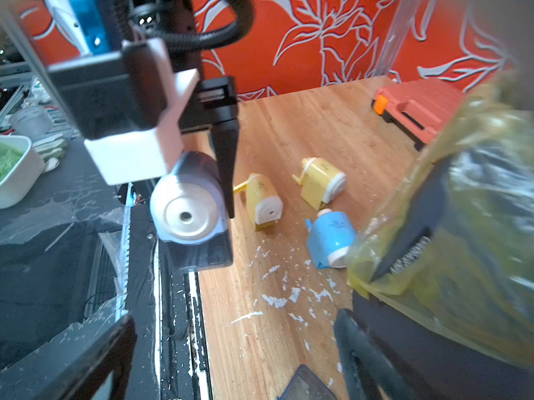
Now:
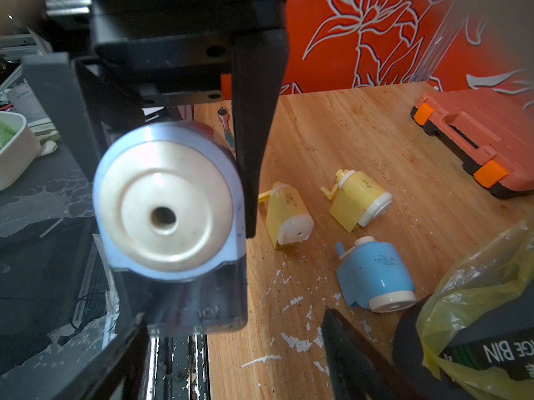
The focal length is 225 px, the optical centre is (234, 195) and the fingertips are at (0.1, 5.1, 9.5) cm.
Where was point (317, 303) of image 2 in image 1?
[291, 269]
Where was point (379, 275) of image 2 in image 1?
[332, 236]
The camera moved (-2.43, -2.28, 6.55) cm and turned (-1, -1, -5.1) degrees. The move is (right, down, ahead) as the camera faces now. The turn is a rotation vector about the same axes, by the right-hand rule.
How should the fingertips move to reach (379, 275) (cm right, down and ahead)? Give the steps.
Same point in image 1: (332, 236)
Lens distortion: small
With the camera's turn undone = (332, 236) rotated by (1, 1, 5.1) degrees = (332, 241)
Parallax in x = 332 - 379 = -47 px
Pixels from centre = 332 - 234 = 98 px
Depth = (focal length · move right - pixels from centre · move ahead) / parallax = (225 · (-2.43) - 98 · 6.55) / (-47) = (-546.75 - 641.9) / (-47) = -1188.65 / (-47) = 25.3 cm
Right of the camera ≈ 16.3 cm
Down from the camera ≈ 8.4 cm
Offset = (right, down, depth) - fingertips = (16.3, 8.4, 25.3) - (0.1, 5.1, 9.5) = (16.2, 3.3, 15.8) cm
Between the fingers? no
